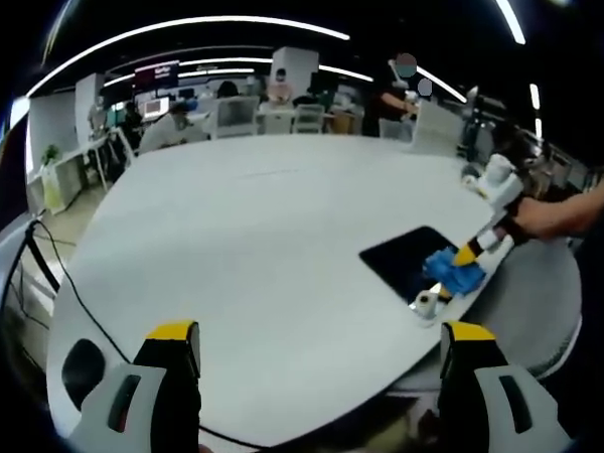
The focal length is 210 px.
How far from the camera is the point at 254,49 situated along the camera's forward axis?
351.1cm

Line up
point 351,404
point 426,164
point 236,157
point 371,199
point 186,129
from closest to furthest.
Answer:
point 351,404 → point 371,199 → point 236,157 → point 426,164 → point 186,129

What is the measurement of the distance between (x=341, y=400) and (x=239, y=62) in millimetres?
5341

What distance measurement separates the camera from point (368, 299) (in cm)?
27.0

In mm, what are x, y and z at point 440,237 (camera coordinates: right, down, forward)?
(304, 23, 400)

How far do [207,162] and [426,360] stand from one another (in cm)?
83.2

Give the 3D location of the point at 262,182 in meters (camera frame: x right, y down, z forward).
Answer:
(-0.109, -0.119, 0.569)

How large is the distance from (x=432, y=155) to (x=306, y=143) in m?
0.932

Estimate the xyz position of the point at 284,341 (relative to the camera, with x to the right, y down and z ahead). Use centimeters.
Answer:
(-2.1, 13.0, 21.6)

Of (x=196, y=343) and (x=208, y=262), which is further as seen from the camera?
(x=208, y=262)

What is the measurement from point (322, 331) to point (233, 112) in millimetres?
2159

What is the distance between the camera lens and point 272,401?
15.6 centimetres

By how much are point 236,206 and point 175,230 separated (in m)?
0.143

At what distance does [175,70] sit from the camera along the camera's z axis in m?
1.796

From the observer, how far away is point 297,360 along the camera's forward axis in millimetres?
197

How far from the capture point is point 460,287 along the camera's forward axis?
0.870 ft

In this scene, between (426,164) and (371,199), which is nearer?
(371,199)

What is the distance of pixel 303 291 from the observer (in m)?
0.279

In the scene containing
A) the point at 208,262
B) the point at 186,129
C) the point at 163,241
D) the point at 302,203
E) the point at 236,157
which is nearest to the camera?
the point at 208,262

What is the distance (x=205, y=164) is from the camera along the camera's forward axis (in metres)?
0.695

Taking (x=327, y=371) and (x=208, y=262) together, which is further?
(x=208, y=262)

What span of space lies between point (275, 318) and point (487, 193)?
36.7cm

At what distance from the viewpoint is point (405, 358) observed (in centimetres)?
19.4
